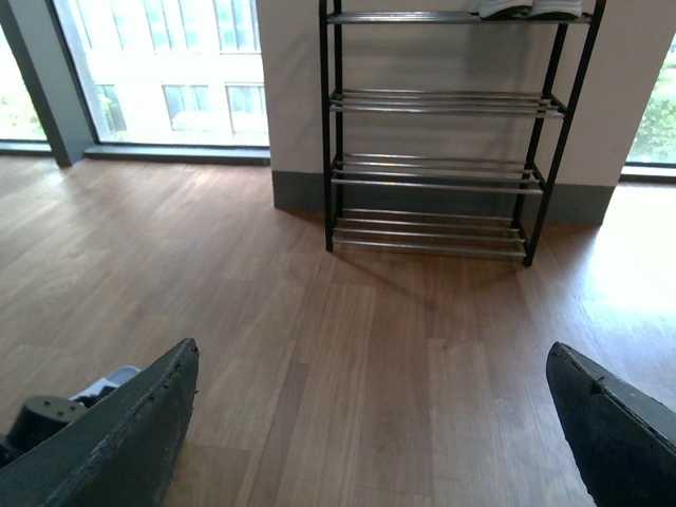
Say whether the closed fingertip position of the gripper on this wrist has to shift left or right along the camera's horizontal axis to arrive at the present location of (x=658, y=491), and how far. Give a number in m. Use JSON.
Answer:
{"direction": "right", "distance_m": 0.045}

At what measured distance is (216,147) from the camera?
1.67 metres

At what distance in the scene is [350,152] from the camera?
1185mm

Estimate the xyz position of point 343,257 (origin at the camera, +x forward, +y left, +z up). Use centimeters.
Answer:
(106.7, -1.4, 0.4)

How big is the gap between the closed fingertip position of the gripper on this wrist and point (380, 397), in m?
0.65

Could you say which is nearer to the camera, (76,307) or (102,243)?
(76,307)

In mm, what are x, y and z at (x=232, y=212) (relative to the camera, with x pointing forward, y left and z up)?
(1272, 319, 138)

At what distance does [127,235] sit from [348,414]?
832 millimetres

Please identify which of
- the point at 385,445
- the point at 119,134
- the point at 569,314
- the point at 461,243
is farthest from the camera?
the point at 119,134

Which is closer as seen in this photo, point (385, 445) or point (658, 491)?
point (658, 491)

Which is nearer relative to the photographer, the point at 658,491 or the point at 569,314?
the point at 658,491

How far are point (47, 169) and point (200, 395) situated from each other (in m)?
1.35

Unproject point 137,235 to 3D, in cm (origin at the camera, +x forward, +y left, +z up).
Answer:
(116.0, 55.5, 6.5)

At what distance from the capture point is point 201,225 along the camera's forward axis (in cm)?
120.7

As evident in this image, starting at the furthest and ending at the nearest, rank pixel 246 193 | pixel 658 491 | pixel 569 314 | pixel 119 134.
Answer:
pixel 119 134
pixel 246 193
pixel 569 314
pixel 658 491

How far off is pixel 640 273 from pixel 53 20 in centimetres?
197.4

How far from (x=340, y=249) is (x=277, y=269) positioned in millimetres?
180

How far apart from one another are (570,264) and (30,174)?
1.81 meters

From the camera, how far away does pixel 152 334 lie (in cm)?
83.2

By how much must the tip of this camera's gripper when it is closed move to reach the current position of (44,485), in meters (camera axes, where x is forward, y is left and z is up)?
(-0.043, 0.048, -0.009)

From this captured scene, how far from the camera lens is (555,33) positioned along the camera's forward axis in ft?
3.05

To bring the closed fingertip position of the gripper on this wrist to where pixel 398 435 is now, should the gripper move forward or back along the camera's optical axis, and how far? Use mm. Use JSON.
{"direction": "forward", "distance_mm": 549}

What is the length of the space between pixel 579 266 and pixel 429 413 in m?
0.61

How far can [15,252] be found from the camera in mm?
1085

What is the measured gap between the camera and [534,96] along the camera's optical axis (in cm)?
100.5

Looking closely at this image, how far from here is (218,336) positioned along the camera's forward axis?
82.8 cm

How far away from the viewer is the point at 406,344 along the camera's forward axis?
806 mm
